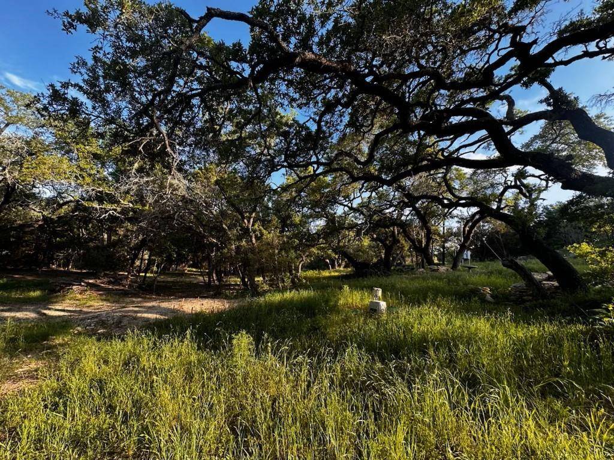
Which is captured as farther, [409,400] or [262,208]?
[262,208]

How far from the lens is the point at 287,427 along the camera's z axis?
1860 millimetres

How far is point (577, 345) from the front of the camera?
2754mm

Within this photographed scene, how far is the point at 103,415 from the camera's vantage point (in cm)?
212

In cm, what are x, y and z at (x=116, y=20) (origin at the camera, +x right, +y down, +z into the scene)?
(-283, -312, 364)

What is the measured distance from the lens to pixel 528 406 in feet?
6.66

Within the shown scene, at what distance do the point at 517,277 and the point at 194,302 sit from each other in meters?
12.4

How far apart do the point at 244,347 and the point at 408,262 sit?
137 ft

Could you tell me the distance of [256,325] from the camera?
4695 mm

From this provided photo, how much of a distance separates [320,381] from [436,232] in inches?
851

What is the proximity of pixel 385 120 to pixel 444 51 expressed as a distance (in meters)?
2.47

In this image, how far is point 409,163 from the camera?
7637mm

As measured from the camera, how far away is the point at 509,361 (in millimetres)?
2525

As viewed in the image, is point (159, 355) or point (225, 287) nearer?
point (159, 355)

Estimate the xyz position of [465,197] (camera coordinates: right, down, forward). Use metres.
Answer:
(5.42, -1.10, 8.37)

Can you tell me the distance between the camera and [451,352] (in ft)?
9.82

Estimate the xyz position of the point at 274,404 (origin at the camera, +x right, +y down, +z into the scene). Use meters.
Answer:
(-0.30, 1.65, 2.31)

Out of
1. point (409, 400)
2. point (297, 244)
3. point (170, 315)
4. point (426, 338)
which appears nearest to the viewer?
point (409, 400)

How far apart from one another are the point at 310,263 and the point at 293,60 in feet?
102

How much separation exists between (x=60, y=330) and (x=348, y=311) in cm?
628

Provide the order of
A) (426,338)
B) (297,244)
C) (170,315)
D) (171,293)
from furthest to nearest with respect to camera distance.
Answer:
(171,293) → (297,244) → (170,315) → (426,338)

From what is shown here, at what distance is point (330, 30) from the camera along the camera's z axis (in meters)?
4.77

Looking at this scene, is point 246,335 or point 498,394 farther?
point 246,335
